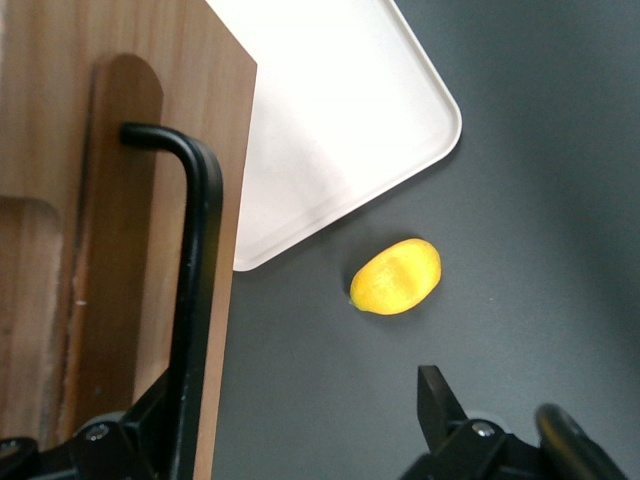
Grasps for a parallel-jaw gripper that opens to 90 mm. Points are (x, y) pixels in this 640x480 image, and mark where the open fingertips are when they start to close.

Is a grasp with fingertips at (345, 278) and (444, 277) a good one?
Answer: Yes

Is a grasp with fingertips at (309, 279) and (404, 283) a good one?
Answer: No

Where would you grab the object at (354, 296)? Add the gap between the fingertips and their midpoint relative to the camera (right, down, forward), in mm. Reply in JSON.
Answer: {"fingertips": [[372, 243], [420, 309]], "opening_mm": 74, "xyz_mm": [64, 33, 349]}

